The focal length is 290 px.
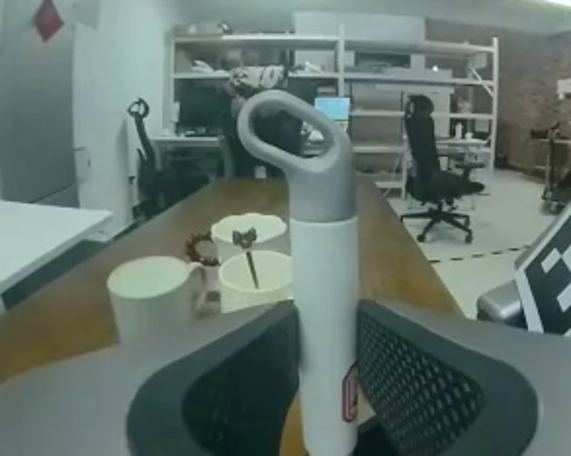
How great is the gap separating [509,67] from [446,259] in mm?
4861

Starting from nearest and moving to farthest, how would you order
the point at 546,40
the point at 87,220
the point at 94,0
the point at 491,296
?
1. the point at 491,296
2. the point at 87,220
3. the point at 94,0
4. the point at 546,40

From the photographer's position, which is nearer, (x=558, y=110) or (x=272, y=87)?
(x=272, y=87)

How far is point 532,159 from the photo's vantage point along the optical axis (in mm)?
3968

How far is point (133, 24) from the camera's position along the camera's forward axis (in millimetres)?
2074

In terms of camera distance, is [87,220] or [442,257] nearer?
[87,220]

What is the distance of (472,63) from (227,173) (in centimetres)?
347.5

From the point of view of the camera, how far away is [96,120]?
5.834 ft

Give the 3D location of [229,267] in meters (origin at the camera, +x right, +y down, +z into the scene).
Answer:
(-0.060, 0.043, 0.328)

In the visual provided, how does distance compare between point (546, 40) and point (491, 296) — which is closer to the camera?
point (491, 296)

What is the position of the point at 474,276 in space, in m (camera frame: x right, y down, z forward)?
(1.153, 0.360, 1.664)

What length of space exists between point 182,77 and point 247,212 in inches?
113.15

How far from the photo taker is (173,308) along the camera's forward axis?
0.928 ft

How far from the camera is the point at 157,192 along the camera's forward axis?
8.299 feet

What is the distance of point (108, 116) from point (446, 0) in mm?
4431

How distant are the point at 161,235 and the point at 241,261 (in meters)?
0.355

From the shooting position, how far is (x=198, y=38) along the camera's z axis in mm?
2733

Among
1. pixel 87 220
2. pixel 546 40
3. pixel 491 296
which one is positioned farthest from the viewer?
pixel 546 40

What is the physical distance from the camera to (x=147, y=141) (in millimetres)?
2367

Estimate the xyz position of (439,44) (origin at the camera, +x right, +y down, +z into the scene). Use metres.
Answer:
(1.770, -2.058, 2.647)

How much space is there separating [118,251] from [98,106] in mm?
1783

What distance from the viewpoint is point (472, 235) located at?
211.6 cm

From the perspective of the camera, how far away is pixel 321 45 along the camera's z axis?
2.965 meters
